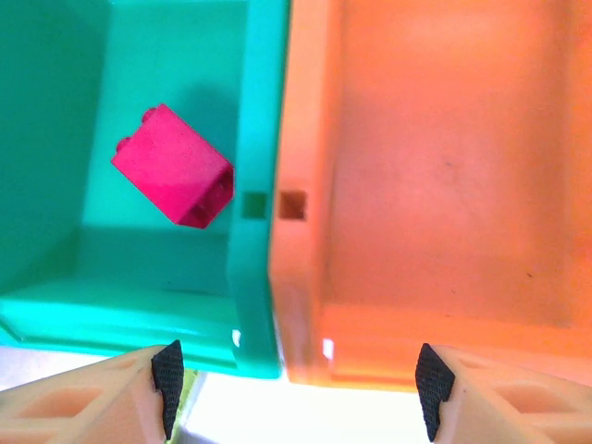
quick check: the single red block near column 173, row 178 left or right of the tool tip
Left.
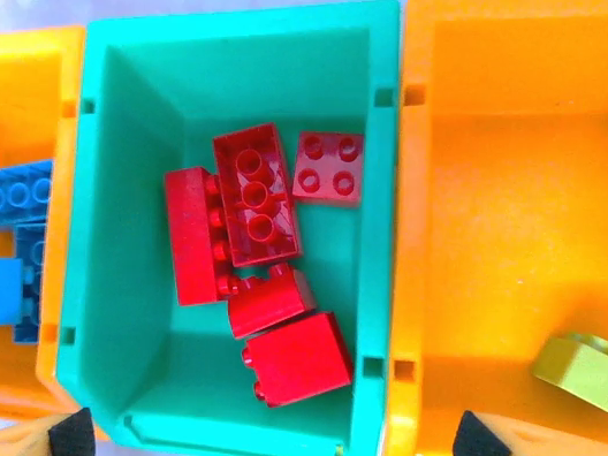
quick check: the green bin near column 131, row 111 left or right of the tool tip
Left.
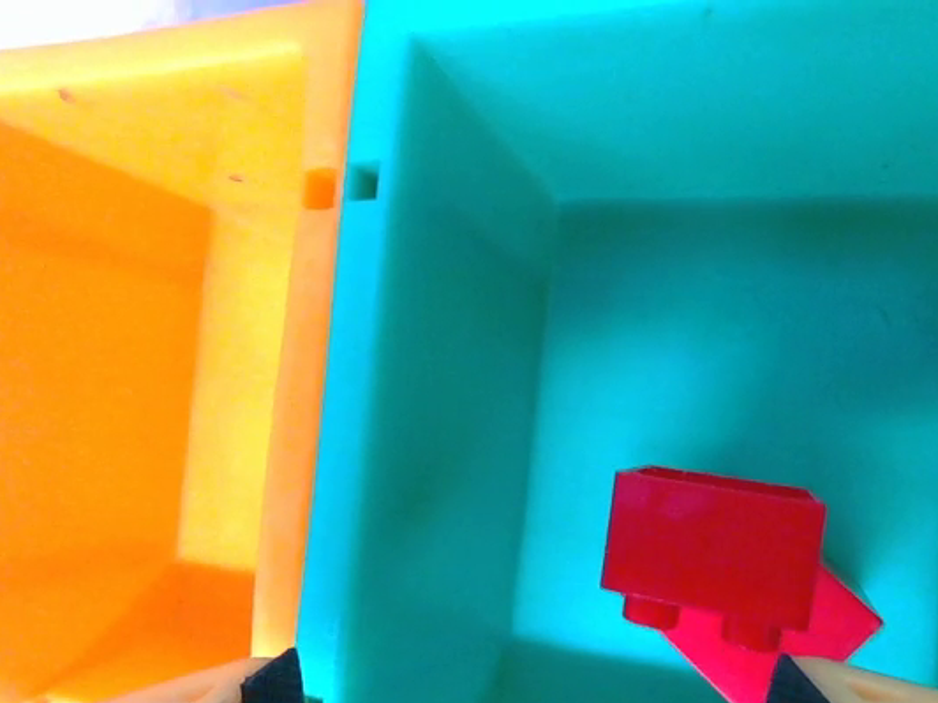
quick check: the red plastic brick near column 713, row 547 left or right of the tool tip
Right.
